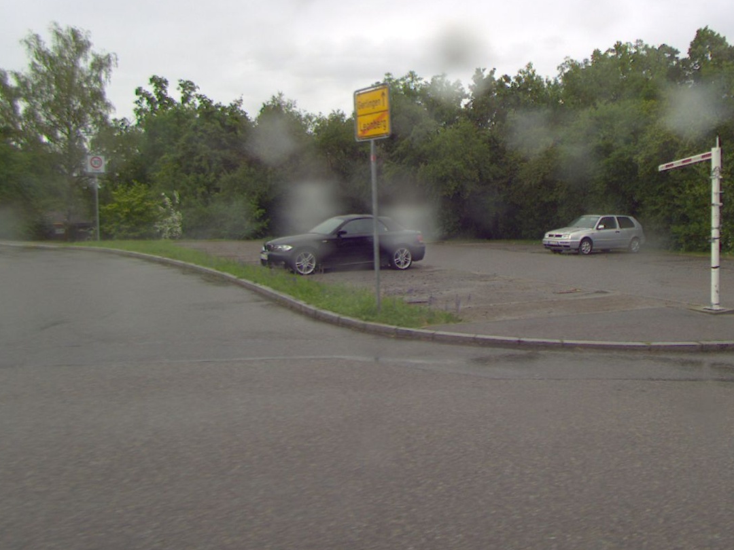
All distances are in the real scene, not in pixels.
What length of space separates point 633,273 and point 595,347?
797 cm

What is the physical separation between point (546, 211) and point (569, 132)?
5141 mm

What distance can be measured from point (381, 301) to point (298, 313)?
118 centimetres

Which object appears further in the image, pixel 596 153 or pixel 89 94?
pixel 89 94

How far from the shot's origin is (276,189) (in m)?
36.6

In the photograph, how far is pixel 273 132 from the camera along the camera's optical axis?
3788cm

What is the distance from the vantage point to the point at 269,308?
11103mm

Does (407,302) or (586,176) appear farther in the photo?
(586,176)

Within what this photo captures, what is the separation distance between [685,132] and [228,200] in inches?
907

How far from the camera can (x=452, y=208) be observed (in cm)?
3272

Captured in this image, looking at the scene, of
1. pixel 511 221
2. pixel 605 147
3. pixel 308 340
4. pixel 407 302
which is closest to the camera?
pixel 308 340

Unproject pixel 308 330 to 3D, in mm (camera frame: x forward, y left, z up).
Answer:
(8135, 683, -634)

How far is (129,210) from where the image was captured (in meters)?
31.9

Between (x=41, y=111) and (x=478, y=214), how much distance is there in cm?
2824

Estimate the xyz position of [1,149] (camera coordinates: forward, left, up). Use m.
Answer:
(36.52, 19.34, 6.47)

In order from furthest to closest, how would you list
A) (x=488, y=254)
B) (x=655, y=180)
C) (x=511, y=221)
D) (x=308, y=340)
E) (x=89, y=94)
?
(x=89, y=94) → (x=511, y=221) → (x=655, y=180) → (x=488, y=254) → (x=308, y=340)

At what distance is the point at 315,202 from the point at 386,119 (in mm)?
33652

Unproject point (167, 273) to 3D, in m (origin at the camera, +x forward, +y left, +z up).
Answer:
(13.84, 4.00, 0.05)

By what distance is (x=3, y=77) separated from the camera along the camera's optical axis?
41434 millimetres

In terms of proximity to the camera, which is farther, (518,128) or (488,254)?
(518,128)

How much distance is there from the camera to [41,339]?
7394 millimetres

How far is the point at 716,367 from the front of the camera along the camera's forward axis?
6.93 metres

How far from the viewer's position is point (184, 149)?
3898cm
